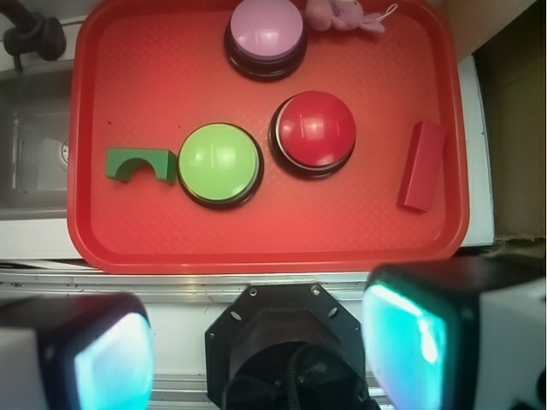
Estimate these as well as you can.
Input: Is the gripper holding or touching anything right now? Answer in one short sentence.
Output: No, its fingers are apart with nothing between them.
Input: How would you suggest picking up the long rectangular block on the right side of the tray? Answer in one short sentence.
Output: Grip it across its narrow width, near the middle of its length.
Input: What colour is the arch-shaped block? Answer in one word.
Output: Green
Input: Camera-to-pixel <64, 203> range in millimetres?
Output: 290 millimetres
